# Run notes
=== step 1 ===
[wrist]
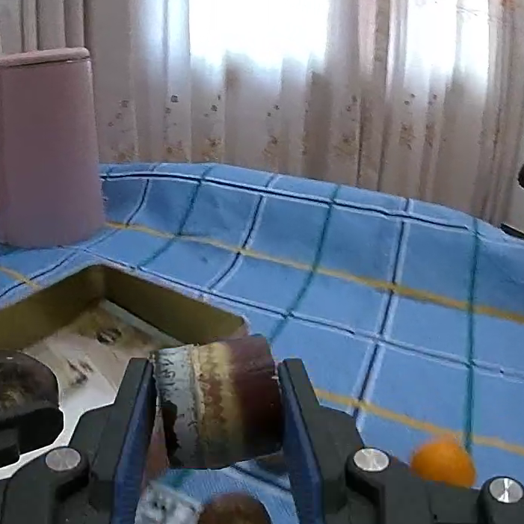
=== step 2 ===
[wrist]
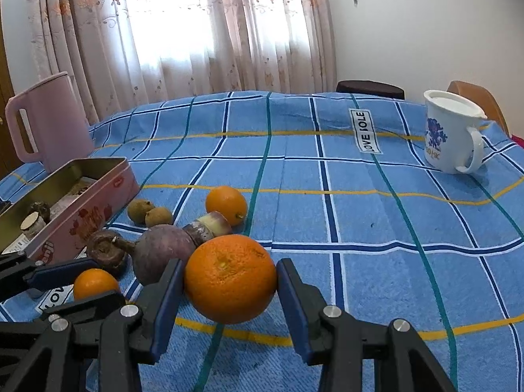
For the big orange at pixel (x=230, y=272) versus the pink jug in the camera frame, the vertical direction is down.
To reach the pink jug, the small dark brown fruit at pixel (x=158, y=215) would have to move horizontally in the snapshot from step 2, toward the left.
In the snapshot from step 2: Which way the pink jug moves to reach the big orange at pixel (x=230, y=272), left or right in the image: right.
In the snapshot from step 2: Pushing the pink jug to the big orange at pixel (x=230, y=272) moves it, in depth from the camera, closer
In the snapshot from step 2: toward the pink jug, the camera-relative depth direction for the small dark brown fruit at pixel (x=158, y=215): farther
